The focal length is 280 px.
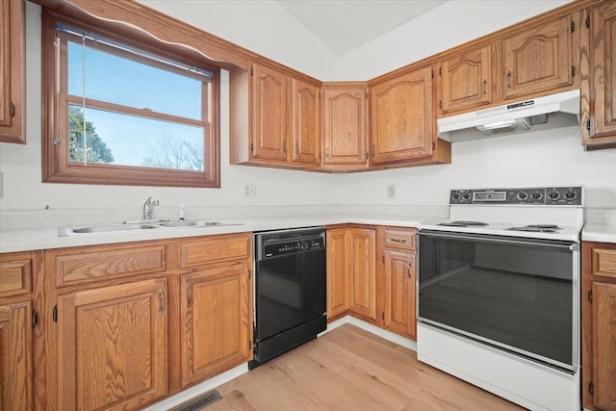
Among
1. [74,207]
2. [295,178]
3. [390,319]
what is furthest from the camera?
[295,178]

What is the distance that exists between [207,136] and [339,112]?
126 centimetres

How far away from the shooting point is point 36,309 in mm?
1141

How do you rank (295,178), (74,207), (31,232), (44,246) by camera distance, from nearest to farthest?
1. (44,246)
2. (31,232)
3. (74,207)
4. (295,178)

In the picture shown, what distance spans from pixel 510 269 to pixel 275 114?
78.7 inches

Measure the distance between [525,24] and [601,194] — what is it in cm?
119

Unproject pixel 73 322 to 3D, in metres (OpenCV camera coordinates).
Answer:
(-1.02, 0.51, 1.22)

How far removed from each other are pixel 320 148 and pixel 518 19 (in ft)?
5.76

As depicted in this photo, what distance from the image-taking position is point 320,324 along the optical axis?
223 centimetres

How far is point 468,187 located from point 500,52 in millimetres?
985

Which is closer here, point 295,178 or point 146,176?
point 146,176

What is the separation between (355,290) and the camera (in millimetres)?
2457

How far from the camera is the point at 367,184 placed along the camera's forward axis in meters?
3.06

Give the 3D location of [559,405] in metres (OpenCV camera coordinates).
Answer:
(1.26, 1.00, 1.41)

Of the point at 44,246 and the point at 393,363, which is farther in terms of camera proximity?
the point at 393,363

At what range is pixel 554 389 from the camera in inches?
55.9

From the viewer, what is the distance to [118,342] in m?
1.33

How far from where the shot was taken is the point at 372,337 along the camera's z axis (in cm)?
233

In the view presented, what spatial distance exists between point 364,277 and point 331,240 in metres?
0.44

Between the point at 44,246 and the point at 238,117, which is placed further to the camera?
the point at 238,117

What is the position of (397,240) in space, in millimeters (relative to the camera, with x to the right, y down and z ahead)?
(687, 268, 2168)

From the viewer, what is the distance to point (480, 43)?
2.01m

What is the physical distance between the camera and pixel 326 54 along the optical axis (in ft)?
10.4
